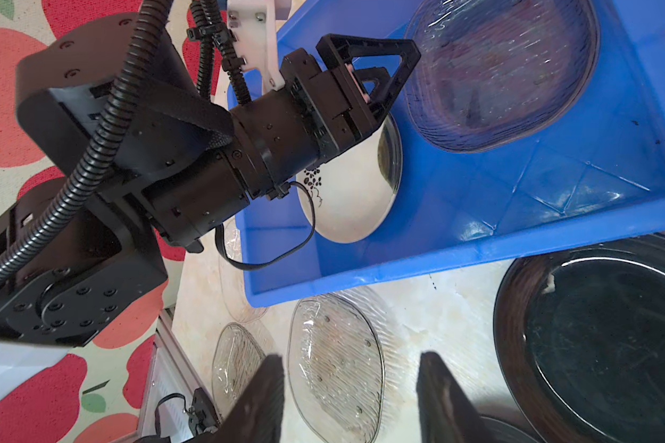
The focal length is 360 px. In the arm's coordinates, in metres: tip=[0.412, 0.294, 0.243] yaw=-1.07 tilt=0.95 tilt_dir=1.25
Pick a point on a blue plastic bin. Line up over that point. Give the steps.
Blue plastic bin: at (625, 171)
Where the gripper would land: (560, 285)
Gap right in the picture ≈ 0.045 m
Gap up in the picture ≈ 0.071 m
Picture right, in the arm's axes = (cos(yaw), sin(yaw)) = (cos(-1.07), sin(-1.07)) = (0.480, -0.877)
Picture up, in the arm's axes = (-sin(yaw), cos(yaw)) = (0.877, 0.480)
Move = gap right × picture right + gap up × picture up = 0.045 × (0.480, -0.877) + 0.071 × (0.877, 0.480) = (0.084, -0.005) m
New position = tip + move = (0.412, 0.294) + (0.084, -0.005) = (0.496, 0.289) m
Distance to move = √(0.084² + (-0.005)²) = 0.084 m
Lined up before the move (within 0.02 m)? 0.084 ≥ 0.02, so no
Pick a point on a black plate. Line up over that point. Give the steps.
Black plate: at (654, 368)
Where the gripper would land: (560, 285)
Gap right in the picture ≈ 0.045 m
Gap up in the picture ≈ -0.042 m
Picture right, in the arm's axes = (cos(yaw), sin(yaw)) = (cos(-1.07), sin(-1.07)) = (0.480, -0.877)
Picture up, in the arm's axes = (-sin(yaw), cos(yaw)) = (0.877, 0.480)
Move = gap right × picture right + gap up × picture up = 0.045 × (0.480, -0.877) + (-0.042) × (0.877, 0.480) = (-0.015, -0.060) m
New position = tip + move = (0.412, 0.294) + (-0.015, -0.060) = (0.397, 0.234) m
Distance to move = √((-0.015)² + (-0.060)²) = 0.062 m
Lined up before the move (within 0.02 m)? 0.062 ≥ 0.02, so no
